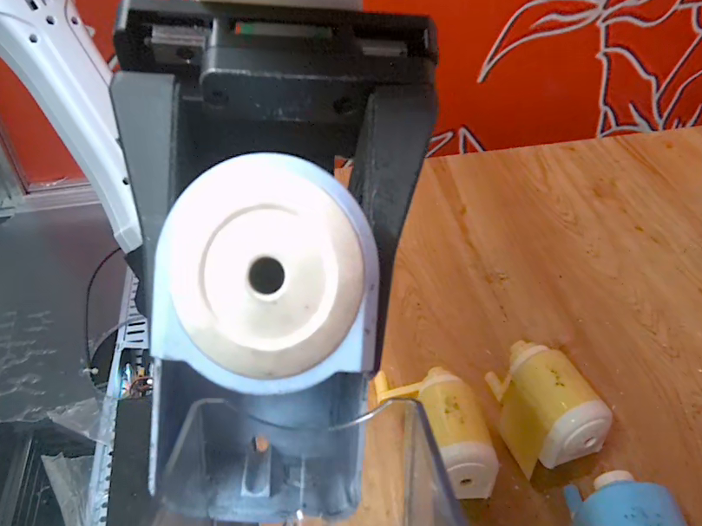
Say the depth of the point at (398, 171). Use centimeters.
17.6 centimeters
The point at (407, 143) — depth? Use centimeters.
17.7 centimeters
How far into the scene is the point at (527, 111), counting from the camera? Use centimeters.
84.7 centimeters
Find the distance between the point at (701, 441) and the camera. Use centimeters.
48.8 centimeters
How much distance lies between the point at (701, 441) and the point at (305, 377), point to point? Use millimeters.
471 millimeters
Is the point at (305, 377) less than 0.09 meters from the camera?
no
